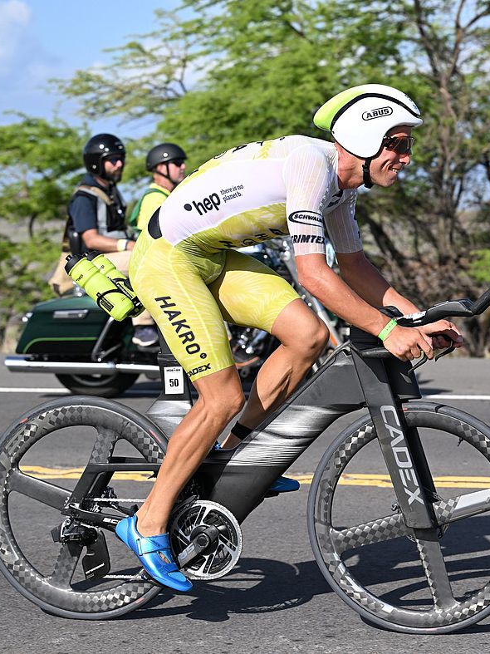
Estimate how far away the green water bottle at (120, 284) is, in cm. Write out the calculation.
Edge pixels: (89, 253), (123, 319)
Real span ≈ 28.5 cm
Apparent span = sqrt((123 - 89)^2 + (319 - 253)^2) = 74 px
Focal length ≈ 1180 px
Depth = focal length * real span / apparent span = 1180 * 28.5 / 74 = 454.5 cm
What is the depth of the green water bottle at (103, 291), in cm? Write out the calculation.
Edge pixels: (75, 254), (137, 316)
Real span ≈ 32.8 cm
Apparent span = sqrt((137 - 75)^2 + (316 - 254)^2) = 88 px
Depth = focal length * real span / apparent span = 1180 * 32.8 / 88 = 439.8 cm
